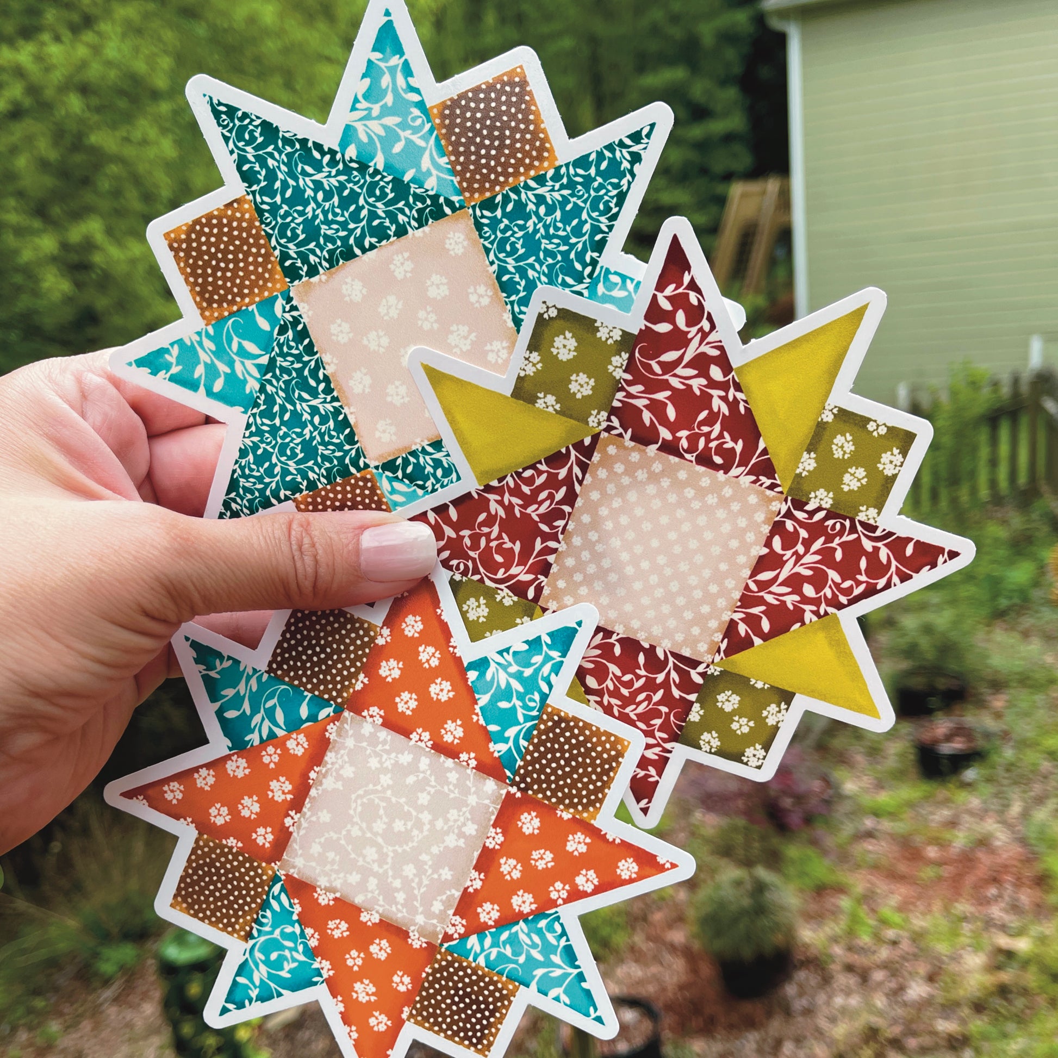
A gripper closing on the star-shaped sticker seen at [691, 508] needs an opening of about 10.5 centimetres.
